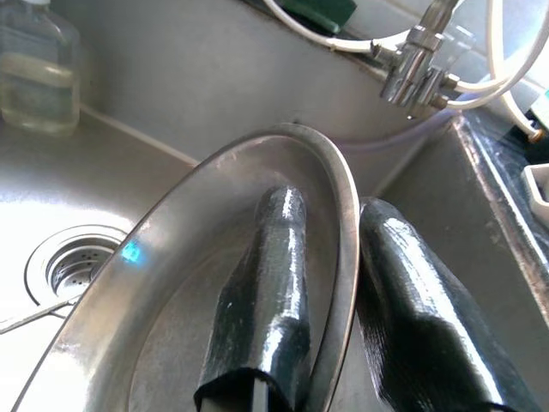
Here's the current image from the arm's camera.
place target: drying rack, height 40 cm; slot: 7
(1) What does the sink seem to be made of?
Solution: The sink seems to be made of metal, probably stainless steel.
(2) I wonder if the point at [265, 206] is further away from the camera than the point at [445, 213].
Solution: no
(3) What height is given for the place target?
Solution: The height given for the place target is 40 cm.
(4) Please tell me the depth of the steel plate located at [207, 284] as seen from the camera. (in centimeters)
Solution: 18.6
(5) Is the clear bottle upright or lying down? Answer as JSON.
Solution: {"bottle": "upright"}
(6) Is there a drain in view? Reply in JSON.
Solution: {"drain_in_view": true}
